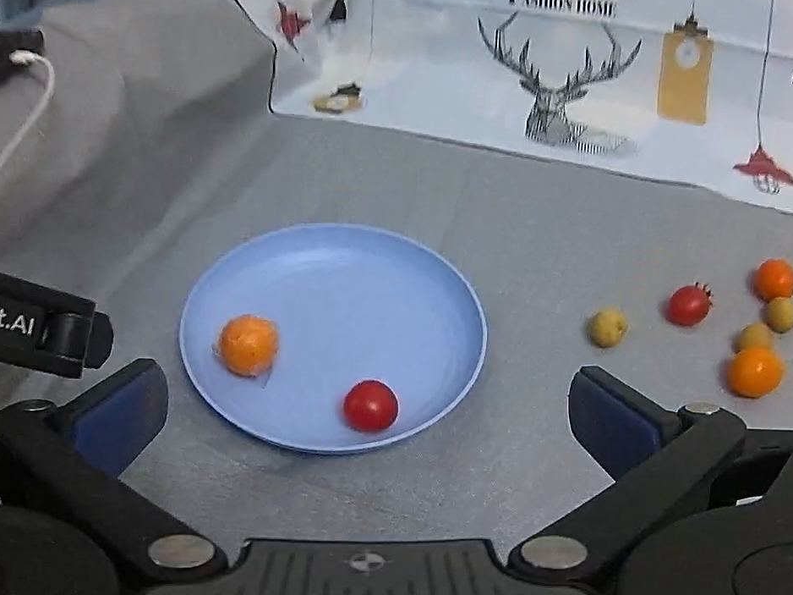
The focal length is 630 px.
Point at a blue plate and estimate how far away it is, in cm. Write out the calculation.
Pixel: (358, 305)
Opposite edges: (180, 338), (486, 338)
Span in the image = 486 - 180 = 306 px
Real span: about 19.6 cm
Depth = focal length * real span / span in the image = 630 * 19.6 / 306 = 40.4 cm
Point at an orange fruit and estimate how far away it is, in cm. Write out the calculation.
Pixel: (246, 347)
Opposite edges: (219, 336), (276, 355)
Span in the image = sqrt((276 - 219)^2 + (355 - 336)^2) = 60 px
Real span: about 3.7 cm
Depth = focal length * real span / span in the image = 630 * 3.7 / 60 = 38.9 cm
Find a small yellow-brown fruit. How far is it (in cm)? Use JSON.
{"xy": [781, 316], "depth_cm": 41.4}
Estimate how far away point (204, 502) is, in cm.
31.5
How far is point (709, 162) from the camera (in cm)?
60.5
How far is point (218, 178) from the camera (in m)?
0.575
